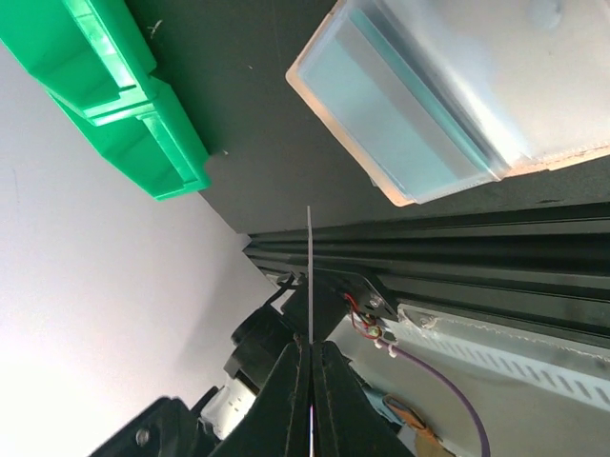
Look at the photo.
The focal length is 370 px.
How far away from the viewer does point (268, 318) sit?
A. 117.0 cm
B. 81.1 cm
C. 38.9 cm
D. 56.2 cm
C.

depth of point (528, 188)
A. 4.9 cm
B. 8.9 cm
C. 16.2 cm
C.

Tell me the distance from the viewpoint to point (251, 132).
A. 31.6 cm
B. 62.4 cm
A.

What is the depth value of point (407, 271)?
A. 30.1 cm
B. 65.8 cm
A.

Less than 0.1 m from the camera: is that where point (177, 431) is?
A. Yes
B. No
B.

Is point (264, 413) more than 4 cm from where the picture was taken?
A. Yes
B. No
A.

